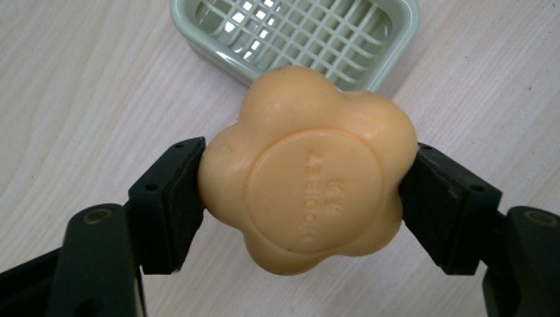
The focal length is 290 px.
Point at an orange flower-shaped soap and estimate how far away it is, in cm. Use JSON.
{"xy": [305, 165], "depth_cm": 7.6}
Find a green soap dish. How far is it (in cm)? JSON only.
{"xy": [345, 37], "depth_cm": 16.8}
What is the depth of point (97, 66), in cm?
19.1
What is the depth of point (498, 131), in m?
0.175
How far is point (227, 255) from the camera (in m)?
0.184
